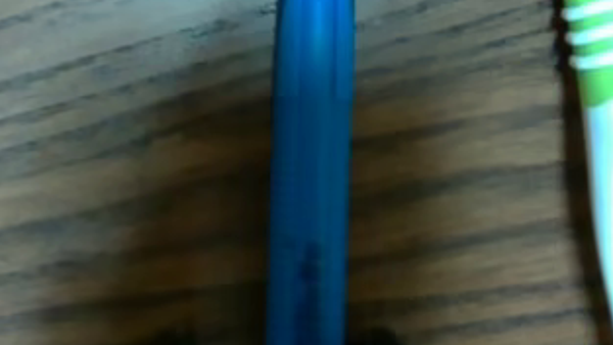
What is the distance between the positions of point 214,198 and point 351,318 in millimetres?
28

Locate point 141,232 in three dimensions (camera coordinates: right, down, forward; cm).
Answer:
(-2.5, 0.9, 9.6)

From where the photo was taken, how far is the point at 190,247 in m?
0.097

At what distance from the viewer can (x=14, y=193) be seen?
93mm

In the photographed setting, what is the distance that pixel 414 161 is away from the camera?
3.81 inches

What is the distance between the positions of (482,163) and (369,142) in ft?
0.057

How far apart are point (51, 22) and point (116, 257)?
1.43 inches

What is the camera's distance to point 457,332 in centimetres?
10.1

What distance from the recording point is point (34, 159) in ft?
0.304

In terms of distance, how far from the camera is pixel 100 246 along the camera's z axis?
0.313ft

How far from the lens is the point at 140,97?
3.64 inches

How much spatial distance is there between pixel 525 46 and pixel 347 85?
0.030 meters

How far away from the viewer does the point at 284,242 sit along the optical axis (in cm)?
8.6

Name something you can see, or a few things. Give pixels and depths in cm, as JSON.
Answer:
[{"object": "blue handle", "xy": [310, 175], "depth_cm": 8.4}]

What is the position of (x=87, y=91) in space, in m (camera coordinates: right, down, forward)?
(-0.033, -0.012, 0.092)
